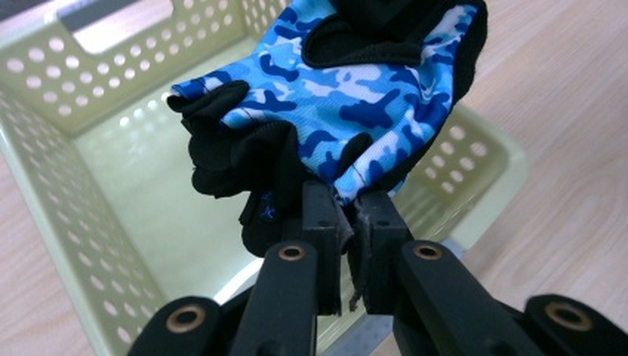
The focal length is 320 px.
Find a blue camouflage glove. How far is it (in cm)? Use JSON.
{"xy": [356, 91], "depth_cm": 10.9}
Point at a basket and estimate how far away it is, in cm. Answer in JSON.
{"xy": [139, 238], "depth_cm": 24.0}
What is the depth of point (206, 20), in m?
0.295
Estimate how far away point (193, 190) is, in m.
0.255
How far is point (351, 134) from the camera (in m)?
0.094
